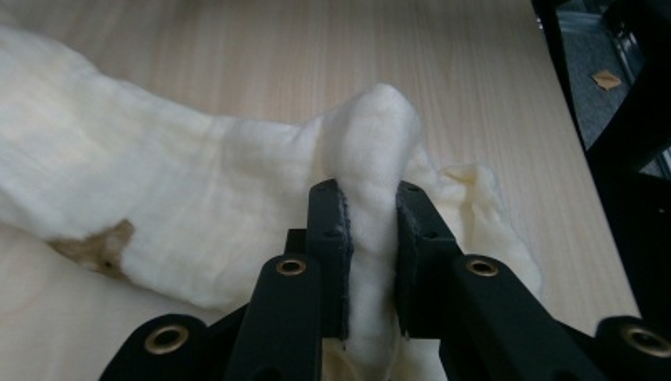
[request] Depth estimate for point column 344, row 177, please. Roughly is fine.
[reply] Looks like 11 centimeters.
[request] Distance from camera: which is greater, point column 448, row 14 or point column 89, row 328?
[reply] Point column 448, row 14 is further away.
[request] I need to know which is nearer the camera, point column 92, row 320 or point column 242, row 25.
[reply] Point column 92, row 320 is closer to the camera.
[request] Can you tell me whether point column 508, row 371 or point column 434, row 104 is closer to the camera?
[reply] Point column 508, row 371, I think.
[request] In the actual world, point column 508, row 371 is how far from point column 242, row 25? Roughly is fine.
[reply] approx 21 centimeters
